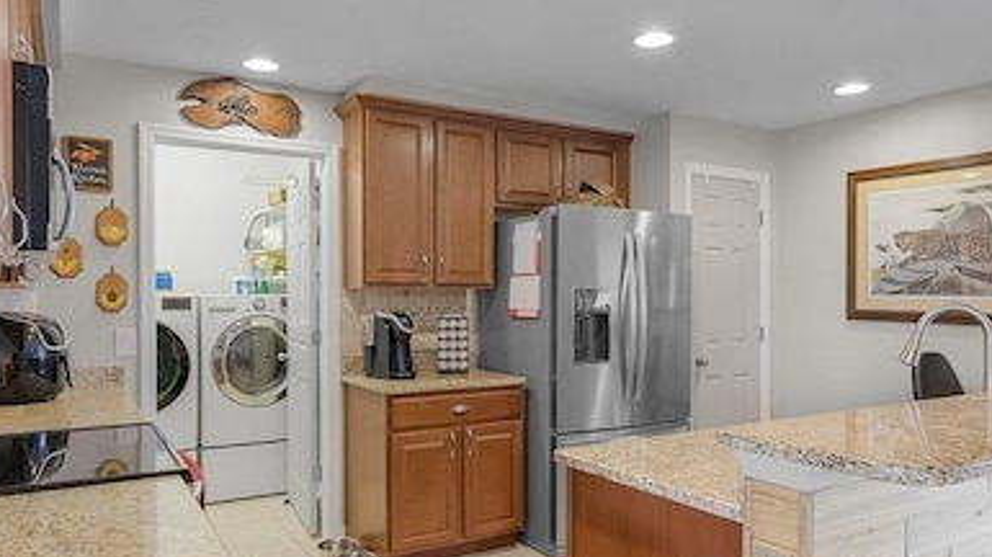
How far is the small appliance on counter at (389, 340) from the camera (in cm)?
373.8
